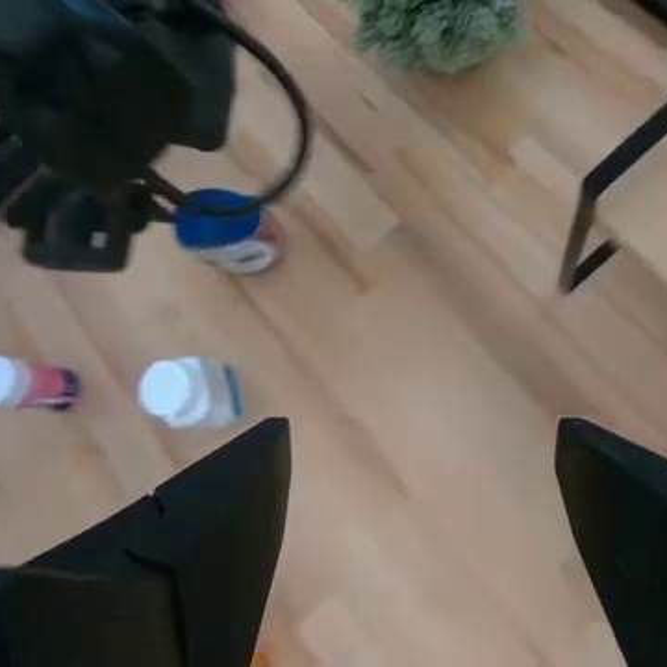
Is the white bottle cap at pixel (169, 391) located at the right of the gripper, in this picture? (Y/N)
N
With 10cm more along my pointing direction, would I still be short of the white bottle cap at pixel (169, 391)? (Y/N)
Y
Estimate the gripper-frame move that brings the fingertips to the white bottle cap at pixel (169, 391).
15.2cm left; 12.6cm down; 27.9cm forward
